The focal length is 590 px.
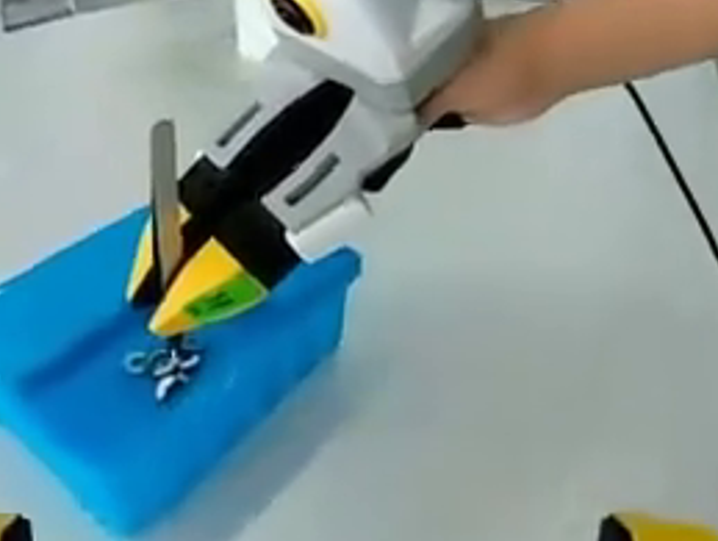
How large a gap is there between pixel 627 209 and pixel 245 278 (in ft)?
1.243

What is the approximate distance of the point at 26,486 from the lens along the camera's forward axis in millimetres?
205

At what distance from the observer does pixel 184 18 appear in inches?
38.47

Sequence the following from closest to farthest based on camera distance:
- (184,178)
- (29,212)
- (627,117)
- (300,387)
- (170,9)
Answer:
(184,178) → (300,387) → (29,212) → (627,117) → (170,9)

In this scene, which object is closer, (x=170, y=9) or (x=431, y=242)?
(x=431, y=242)

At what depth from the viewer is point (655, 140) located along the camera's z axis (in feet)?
2.098

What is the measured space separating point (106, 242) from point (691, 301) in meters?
0.375

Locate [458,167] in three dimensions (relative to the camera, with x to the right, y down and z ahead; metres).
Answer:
(0.087, -0.088, 0.497)

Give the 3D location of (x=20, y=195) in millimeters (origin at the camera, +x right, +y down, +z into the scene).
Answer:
(-262, -58, 399)

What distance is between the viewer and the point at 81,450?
0.730 feet

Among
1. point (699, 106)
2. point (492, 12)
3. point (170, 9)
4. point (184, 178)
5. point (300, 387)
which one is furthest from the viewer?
point (492, 12)

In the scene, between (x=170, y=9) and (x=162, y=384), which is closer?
(x=162, y=384)

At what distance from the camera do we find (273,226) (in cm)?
21.6

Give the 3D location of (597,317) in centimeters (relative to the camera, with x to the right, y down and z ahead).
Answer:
(14.8, 2.9, 34.0)

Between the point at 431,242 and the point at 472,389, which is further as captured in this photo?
the point at 431,242

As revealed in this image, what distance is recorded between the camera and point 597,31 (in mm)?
221

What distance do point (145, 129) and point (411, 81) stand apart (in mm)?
393

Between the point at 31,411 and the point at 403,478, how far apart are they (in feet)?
0.559

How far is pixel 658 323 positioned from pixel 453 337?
14.3 cm

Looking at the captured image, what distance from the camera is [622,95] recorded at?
0.794 meters

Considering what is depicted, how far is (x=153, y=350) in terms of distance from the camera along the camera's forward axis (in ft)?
0.921

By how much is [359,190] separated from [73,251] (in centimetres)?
14.9

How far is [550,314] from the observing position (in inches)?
13.36
